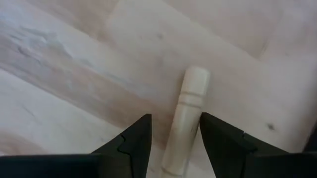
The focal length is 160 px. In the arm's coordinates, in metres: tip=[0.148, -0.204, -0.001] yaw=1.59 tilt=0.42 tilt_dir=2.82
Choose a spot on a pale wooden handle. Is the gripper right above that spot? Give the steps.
Pale wooden handle: pixel (188, 116)
Spot straight below the gripper: (174, 118)
Error right in the picture: about 0.006 m
Error up in the picture: about 0.003 m
Picture right, in the arm's axes = (cos(yaw), sin(yaw)) = (cos(1.59), sin(1.59)) = (-0.019, 1.000)
Picture up, in the arm's axes = (-sin(yaw), cos(yaw)) = (-1.000, -0.019)
Move = error right * picture right + error up * picture up = 0.006 * (-0.019, 1.000) + 0.003 * (-1.000, -0.019) = (-0.003, 0.006) m
New position = tip + move = (0.148, -0.204) + (-0.003, 0.006) = (0.145, -0.198) m
Distance to move = sqrt((-0.003)^2 + 0.006^2) = 0.007 m
Lined up (within 0.02 m)? 0.007 < 0.02, so yes
